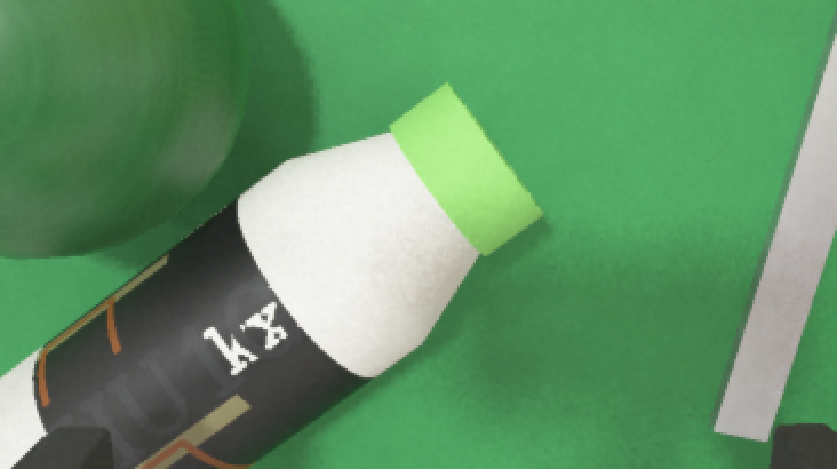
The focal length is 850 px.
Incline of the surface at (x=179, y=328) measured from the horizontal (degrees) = 29
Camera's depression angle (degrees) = 77
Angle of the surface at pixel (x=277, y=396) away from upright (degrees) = 63
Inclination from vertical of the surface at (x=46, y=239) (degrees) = 34
